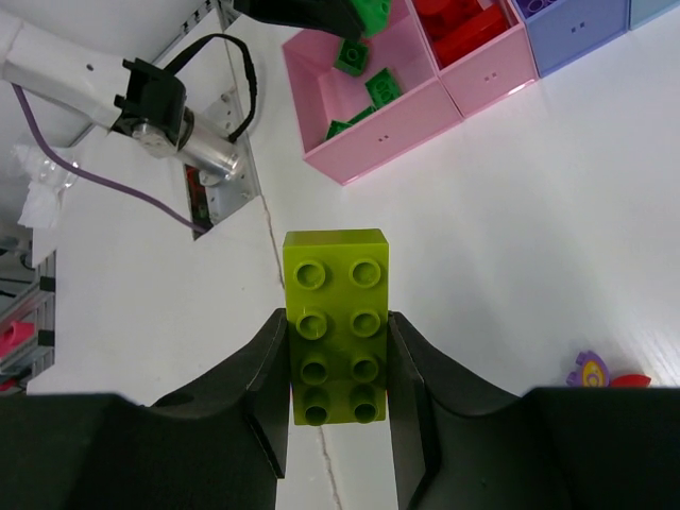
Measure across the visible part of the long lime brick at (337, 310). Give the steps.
True size ≈ 6.4 cm
Endpoints: (335, 231), (340, 423)
Size in the image = √((340 - 335)² + (423 - 231)²) = 192 px
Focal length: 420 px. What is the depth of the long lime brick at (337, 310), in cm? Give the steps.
Distance from the camera = focal length · true size / size in the image = 420 · 6.4 / 192 = 14.0 cm
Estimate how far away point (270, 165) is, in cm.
54.8
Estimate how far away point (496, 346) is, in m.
0.350
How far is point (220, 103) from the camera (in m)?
0.625
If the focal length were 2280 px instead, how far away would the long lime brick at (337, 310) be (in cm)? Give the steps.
Distance from the camera = focal length · true size / size in the image = 2280 · 6.4 / 192 = 76.0 cm
